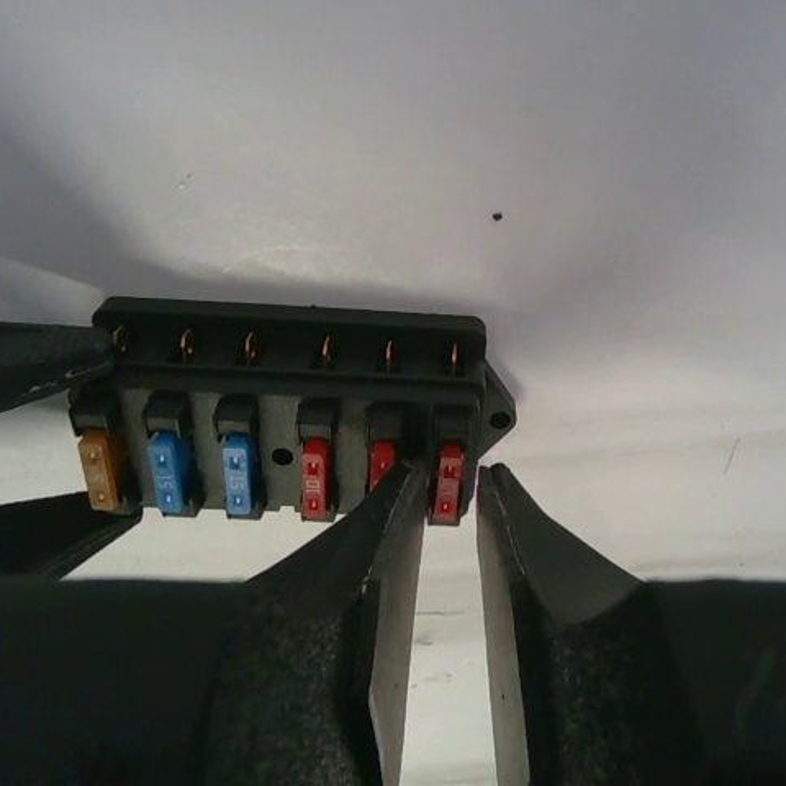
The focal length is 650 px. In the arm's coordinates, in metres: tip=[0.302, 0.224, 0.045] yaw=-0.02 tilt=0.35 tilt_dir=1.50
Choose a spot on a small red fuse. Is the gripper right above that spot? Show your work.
Small red fuse: pixel (382, 454)
Going straight down, the gripper lands at: (437, 475)
Gap right in the picture ≈ -0.011 m
Gap up in the picture ≈ 0.010 m
Picture right, in the arm's axes = (cos(yaw), sin(yaw)) = (cos(-0.02), sin(-0.02)) = (1.000, -0.020)
Picture up, in the arm's axes = (-sin(yaw), cos(yaw)) = (0.020, 1.000)
Move = gap right · picture right + gap up · picture up = -0.011 · (1.000, -0.020) + 0.010 · (0.020, 1.000) = (-0.011, 0.010) m
New position = tip + move = (0.302, 0.224) + (-0.011, 0.010) = (0.291, 0.234) m
Length of the move = √((-0.011)² + 0.010²) = 0.015 m
Lined up (within 0.02 m)? 0.015 < 0.02, so yes
